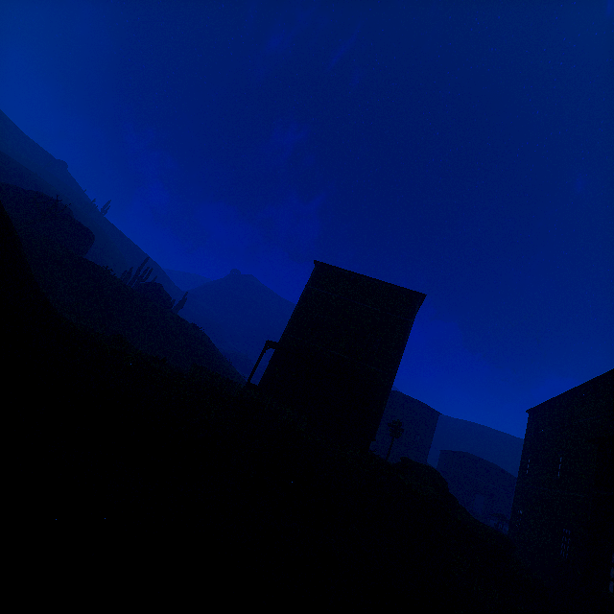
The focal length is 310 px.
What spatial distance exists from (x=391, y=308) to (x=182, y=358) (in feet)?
71.9

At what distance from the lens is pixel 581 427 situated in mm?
17438

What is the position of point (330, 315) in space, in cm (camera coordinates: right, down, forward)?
(167, 58, 2186)

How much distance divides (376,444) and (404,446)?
3911mm

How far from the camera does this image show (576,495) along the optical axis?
1602cm

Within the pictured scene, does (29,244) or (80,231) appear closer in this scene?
(29,244)

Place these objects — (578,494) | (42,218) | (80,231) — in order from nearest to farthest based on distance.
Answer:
(578,494) < (42,218) < (80,231)

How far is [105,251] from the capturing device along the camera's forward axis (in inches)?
2285

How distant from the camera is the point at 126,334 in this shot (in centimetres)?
2741

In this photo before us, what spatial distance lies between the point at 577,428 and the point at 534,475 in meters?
6.46

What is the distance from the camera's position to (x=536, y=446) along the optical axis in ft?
75.9

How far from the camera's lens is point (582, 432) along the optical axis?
17203mm

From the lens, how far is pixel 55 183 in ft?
223

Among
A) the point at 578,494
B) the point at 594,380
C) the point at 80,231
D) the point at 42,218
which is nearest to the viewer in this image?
the point at 578,494

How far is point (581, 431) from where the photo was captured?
17.3 meters

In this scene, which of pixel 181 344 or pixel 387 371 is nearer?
pixel 387 371

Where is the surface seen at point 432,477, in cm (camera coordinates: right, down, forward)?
(724, 985, 1775)

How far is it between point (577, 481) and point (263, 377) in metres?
18.4

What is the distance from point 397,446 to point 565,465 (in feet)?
88.7

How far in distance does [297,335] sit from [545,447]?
19.1m

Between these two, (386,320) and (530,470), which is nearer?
(386,320)

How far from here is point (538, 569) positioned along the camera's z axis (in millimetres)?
17922

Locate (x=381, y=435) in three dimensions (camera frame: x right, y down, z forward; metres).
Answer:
(10.50, 18.08, 43.34)
